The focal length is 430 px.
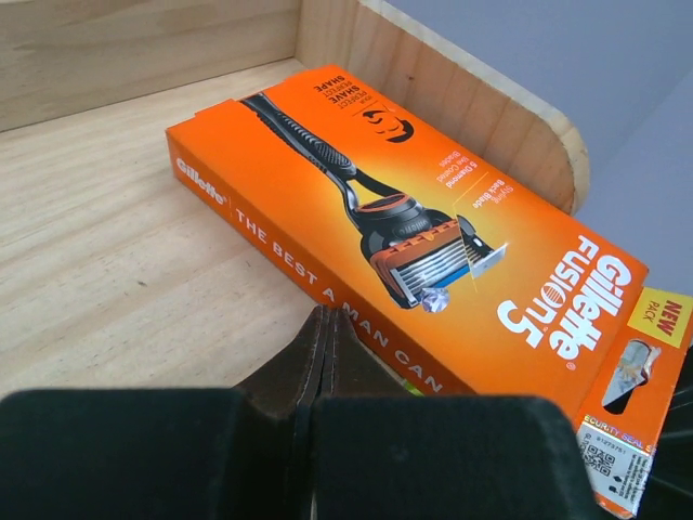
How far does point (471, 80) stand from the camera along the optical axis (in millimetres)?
185

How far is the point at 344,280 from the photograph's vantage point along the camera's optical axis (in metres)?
0.14

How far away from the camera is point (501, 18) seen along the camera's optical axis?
1.288 feet

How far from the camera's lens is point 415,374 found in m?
0.14

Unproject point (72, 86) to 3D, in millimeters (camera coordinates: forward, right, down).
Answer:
(185, -122, -79)

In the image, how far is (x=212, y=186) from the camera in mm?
164

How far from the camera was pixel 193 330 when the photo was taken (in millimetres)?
142

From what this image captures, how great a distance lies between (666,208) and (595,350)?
707 mm

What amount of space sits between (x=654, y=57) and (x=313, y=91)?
0.58 m

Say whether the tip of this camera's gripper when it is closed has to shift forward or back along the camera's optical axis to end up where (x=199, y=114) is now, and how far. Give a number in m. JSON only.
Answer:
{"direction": "forward", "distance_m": 0.026}

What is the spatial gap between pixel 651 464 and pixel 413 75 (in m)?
0.18

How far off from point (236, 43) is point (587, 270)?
204 mm

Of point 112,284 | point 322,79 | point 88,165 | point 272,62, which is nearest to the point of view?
point 112,284

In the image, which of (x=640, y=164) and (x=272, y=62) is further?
(x=640, y=164)

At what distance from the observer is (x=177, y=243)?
16.2cm

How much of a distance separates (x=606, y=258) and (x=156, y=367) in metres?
0.17

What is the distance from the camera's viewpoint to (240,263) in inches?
6.38

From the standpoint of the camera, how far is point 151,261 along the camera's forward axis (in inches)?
6.11

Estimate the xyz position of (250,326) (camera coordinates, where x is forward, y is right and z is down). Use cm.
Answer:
(14.7, -3.4, 2.1)

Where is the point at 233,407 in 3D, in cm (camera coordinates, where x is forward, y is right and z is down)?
(3.8, -1.0, 1.3)

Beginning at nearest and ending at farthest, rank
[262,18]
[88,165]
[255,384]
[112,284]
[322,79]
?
1. [255,384]
2. [112,284]
3. [88,165]
4. [322,79]
5. [262,18]

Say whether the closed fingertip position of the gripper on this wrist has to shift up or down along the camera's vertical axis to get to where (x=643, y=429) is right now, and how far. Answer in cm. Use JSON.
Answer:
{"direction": "down", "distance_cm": 3.2}

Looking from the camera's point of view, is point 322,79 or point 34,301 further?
point 322,79

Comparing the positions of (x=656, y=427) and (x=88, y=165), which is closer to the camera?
(x=656, y=427)

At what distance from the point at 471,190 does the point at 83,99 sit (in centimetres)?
17.8

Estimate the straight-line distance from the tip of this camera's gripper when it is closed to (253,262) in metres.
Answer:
0.04

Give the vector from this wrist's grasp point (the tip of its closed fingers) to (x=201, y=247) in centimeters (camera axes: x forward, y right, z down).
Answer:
(1.4, -5.1, -2.6)
